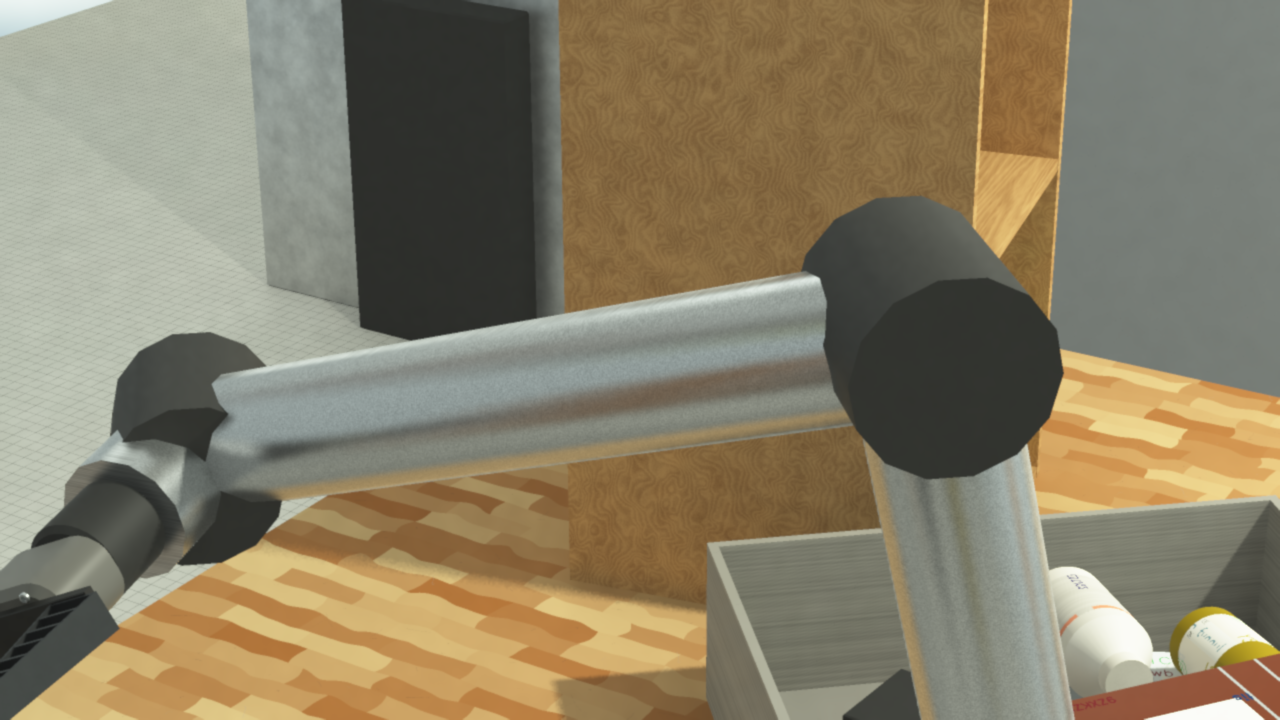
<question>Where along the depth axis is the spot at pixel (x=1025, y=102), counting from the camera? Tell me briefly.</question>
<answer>It's 1.80 m away.</answer>
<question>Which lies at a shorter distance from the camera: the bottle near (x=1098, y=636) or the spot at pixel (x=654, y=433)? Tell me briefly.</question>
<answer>Pretty sure it's the spot at pixel (x=654, y=433).</answer>
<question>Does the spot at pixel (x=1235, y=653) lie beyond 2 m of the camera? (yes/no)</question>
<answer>No.</answer>
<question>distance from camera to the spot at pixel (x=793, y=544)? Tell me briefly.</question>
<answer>Roughly 1.57 m from the viewpoint.</answer>
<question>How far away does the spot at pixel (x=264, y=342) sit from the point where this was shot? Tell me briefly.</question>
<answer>It's about 4.47 m away.</answer>
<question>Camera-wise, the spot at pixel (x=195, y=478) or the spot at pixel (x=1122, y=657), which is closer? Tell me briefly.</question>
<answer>The closer one is the spot at pixel (x=195, y=478).</answer>
